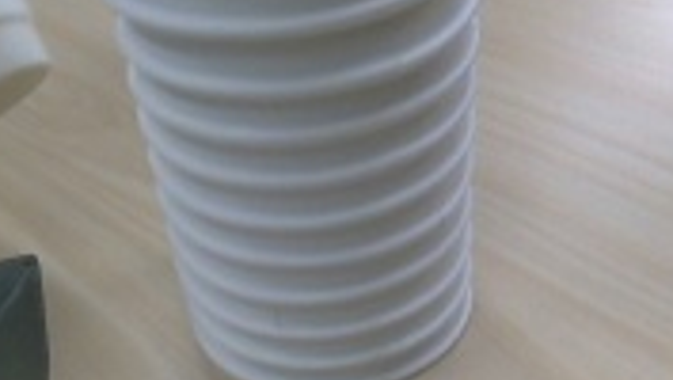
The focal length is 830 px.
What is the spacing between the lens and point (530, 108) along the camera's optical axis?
13.56 inches

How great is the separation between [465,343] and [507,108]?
136 mm

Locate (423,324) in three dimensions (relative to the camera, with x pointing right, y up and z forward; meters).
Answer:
(0.023, -0.037, 0.224)

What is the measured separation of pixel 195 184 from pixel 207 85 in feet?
0.103

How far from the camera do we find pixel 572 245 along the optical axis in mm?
272

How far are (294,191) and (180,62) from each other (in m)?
0.038

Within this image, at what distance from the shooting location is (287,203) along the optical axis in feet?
0.620

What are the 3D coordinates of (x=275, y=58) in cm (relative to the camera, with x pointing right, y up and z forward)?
(-1.2, 2.6, 16.8)

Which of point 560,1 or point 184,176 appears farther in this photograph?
point 560,1

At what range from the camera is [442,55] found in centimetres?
18.5

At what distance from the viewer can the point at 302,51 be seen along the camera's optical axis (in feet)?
0.549

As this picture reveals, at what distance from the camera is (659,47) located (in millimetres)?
377

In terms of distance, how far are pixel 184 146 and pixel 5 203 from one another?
0.522 feet

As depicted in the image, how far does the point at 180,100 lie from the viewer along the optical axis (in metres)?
0.184

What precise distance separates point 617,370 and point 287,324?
9.2 centimetres

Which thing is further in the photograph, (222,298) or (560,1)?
(560,1)

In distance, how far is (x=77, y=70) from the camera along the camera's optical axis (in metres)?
0.411

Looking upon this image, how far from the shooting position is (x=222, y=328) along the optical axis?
223 millimetres

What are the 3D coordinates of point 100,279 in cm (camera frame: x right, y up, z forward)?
(-8.0, -3.0, 27.6)
